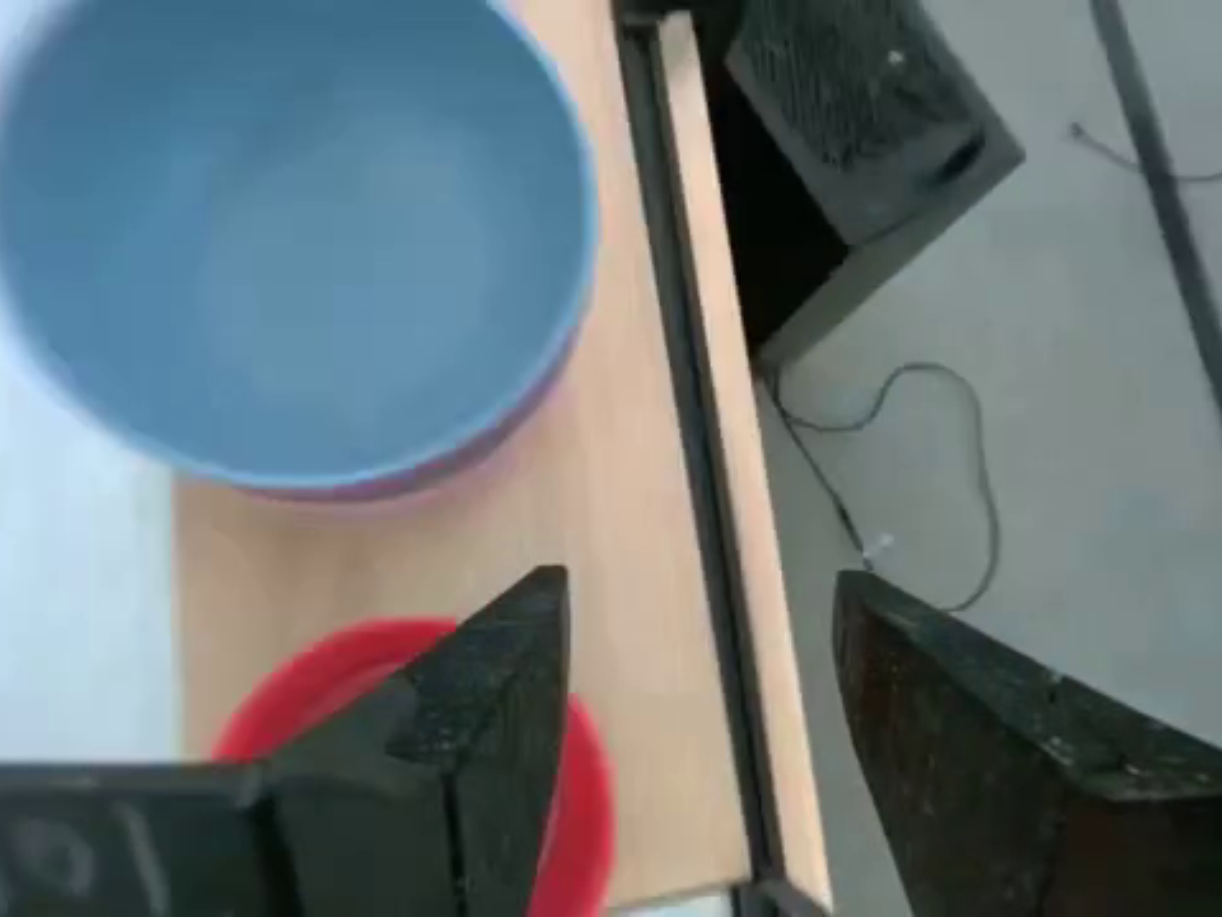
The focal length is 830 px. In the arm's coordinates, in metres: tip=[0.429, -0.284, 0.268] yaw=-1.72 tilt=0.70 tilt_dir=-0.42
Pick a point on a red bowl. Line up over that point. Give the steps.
Red bowl: at (360, 653)
Spot straight below the gripper: (516, 687)
Error right in the picture ≈ -0.058 m
Error up in the picture ≈ 0.005 m
Picture right, in the arm's axes = (cos(yaw), sin(yaw)) = (cos(-1.72), sin(-1.72)) = (-0.149, -0.989)
Picture up, in the arm's axes = (-sin(yaw), cos(yaw)) = (0.989, -0.149)
Move = error right × picture right + error up × picture up = -0.058 × (-0.149, -0.989) + 0.005 × (0.989, -0.149) = (0.014, 0.057) m
Goal = tip + move = (0.429, -0.284) + (0.014, 0.057) = (0.443, -0.227) m
Distance to move = √(0.014² + 0.057²) = 0.059 m
Lined up before the move (within 0.02 m)? 0.059 ≥ 0.02, so no
